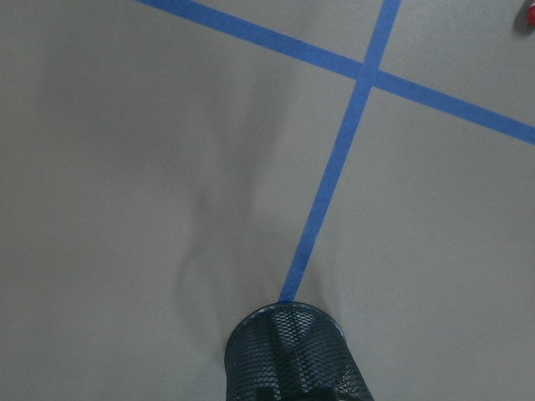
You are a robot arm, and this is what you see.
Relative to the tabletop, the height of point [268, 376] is 5.5 centimetres.
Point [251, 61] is 0.0 centimetres above the tabletop.
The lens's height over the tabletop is 23.4 centimetres.
